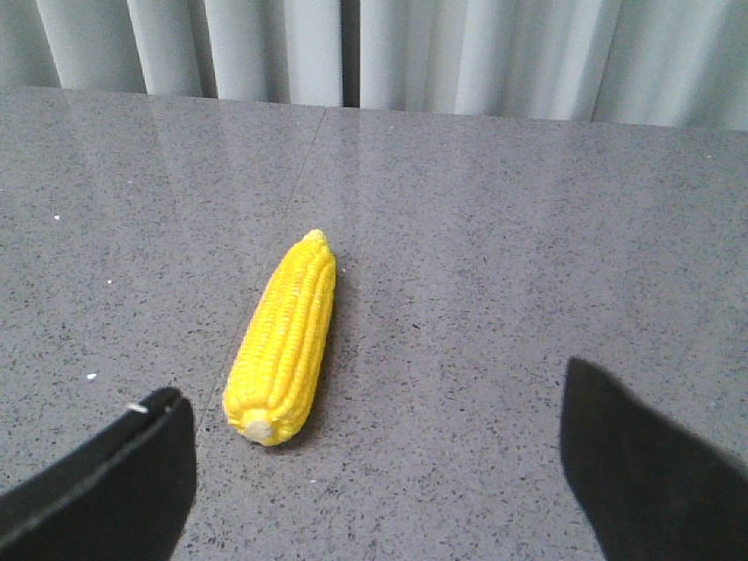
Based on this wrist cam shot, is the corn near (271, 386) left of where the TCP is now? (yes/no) yes
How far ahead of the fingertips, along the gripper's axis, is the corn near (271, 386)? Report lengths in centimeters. 16.5
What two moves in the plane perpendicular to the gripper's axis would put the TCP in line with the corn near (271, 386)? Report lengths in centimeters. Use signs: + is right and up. (-5.6, -9.5)
